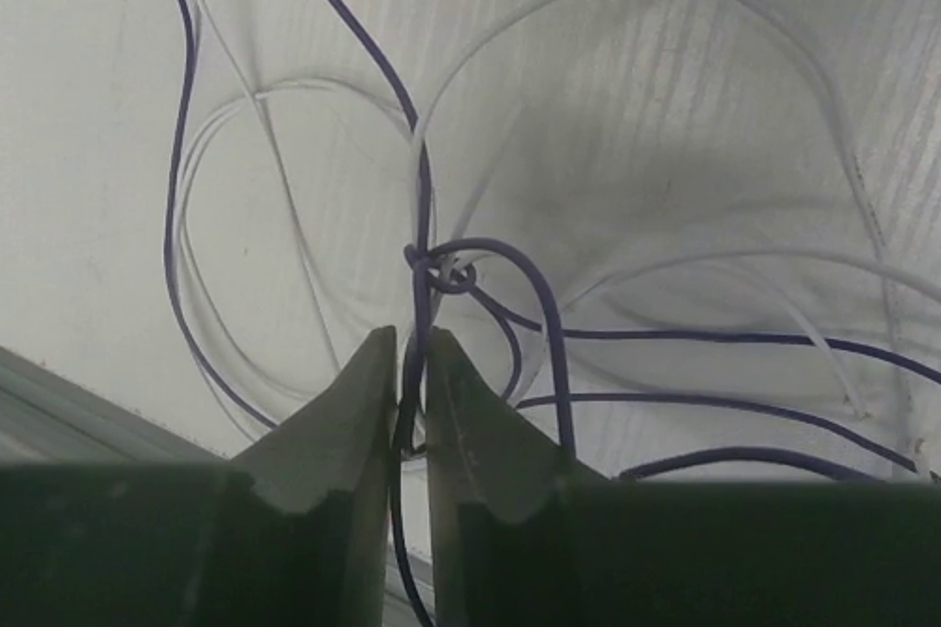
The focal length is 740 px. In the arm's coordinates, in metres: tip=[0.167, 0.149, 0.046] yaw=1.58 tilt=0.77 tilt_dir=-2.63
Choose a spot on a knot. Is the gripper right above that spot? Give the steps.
Knot: at (462, 281)
Spot straight below the gripper: (490, 285)
Offset right in the picture ≈ -0.005 m
Offset up in the picture ≈ 0.003 m
Picture right, in the arm's axes = (cos(yaw), sin(yaw)) = (cos(1.58), sin(1.58)) = (-0.009, 1.000)
Picture up, in the arm's axes = (-sin(yaw), cos(yaw)) = (-1.000, -0.009)
Move = offset right × picture right + offset up × picture up = -0.005 × (-0.009, 1.000) + 0.003 × (-1.000, -0.009) = (-0.003, -0.005) m
Goal = tip + move = (0.167, 0.149) + (-0.003, -0.005) = (0.164, 0.144) m
Length of the move = √((-0.003)² + (-0.005)²) = 0.006 m
Lined up (within 0.02 m)? 0.006 < 0.02, so yes
